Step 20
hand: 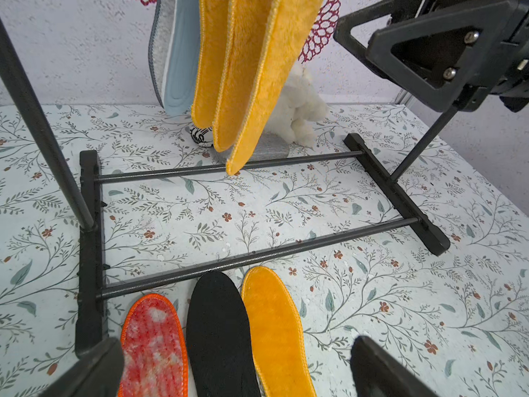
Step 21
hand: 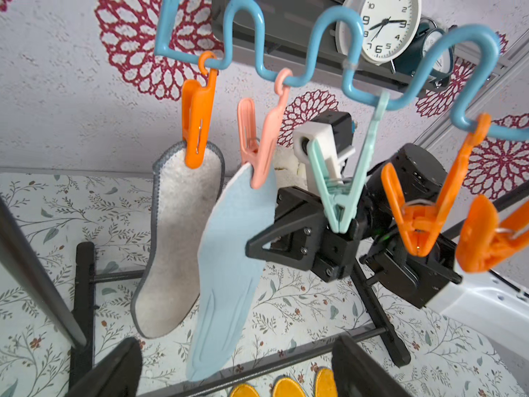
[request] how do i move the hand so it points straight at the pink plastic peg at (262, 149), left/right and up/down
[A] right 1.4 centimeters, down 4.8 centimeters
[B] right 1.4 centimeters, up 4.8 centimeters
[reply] [B] right 1.4 centimeters, up 4.8 centimeters
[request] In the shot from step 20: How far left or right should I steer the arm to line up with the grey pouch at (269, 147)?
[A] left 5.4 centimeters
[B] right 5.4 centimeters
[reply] [B] right 5.4 centimeters
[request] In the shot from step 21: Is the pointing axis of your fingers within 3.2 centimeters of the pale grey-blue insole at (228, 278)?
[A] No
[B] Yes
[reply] [A] No
